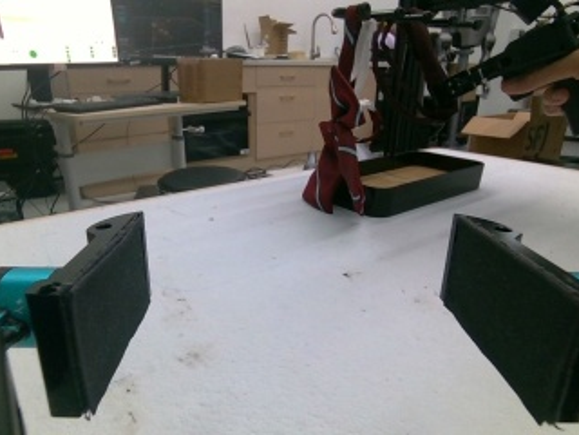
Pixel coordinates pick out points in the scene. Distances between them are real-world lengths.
[INFO] distance from the point at <24, 280> to the point at <512, 397>: 20 centimetres
[INFO] lens-to-point at <375, 251> distance: 32 centimetres
[INFO] lens-to-point at <243, 19> distance: 296 centimetres
[INFO] the point at <375, 251>–the point at <75, 267> distance: 27 centimetres
[INFO] the point at <24, 280> depth value: 7 centimetres
[INFO] direct distance the point at <243, 19>–the point at <20, 162>: 188 centimetres
[INFO] the point at <91, 22> depth value: 149 centimetres
